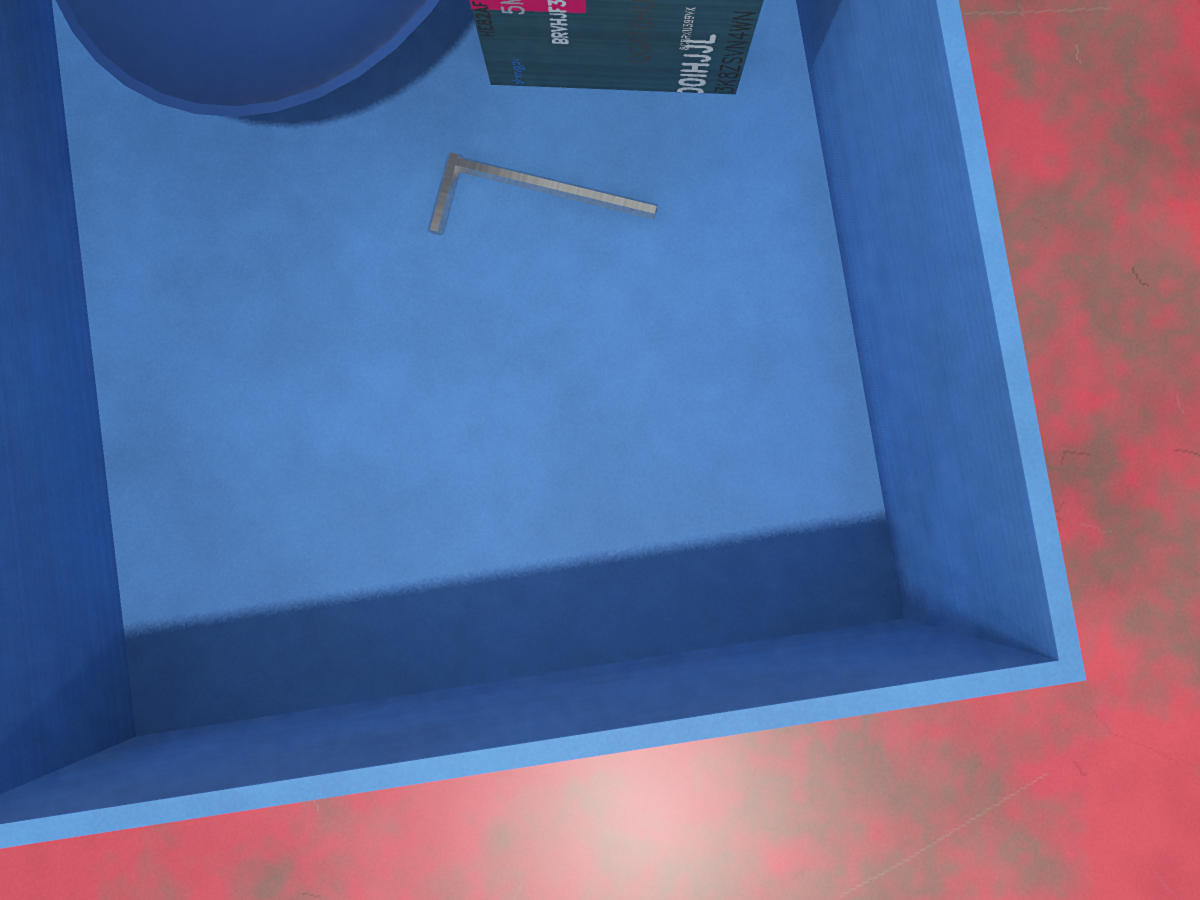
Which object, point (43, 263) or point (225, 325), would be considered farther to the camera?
point (225, 325)

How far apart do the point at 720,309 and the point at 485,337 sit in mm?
78

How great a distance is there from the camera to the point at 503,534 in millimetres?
344

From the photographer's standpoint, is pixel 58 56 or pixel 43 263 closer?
pixel 43 263

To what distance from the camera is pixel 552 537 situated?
344 mm

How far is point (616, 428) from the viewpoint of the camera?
0.347 m

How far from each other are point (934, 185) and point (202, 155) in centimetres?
23.9

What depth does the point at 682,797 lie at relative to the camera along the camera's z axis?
0.340m

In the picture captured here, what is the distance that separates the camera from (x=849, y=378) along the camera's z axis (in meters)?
0.348

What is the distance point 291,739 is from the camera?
0.280 m

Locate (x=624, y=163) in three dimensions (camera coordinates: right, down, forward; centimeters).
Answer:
(0.8, -9.6, 35.4)

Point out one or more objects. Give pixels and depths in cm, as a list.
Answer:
- hex key (526, 182): 34.9 cm

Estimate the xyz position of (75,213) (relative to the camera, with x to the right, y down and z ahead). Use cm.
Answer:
(-17.5, -7.9, 35.3)

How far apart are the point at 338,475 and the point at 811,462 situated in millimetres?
155

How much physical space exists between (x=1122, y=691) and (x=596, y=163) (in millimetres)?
244

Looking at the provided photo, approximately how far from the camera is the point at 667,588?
1.123 ft

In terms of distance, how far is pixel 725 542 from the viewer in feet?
1.127

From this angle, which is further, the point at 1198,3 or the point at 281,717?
the point at 1198,3
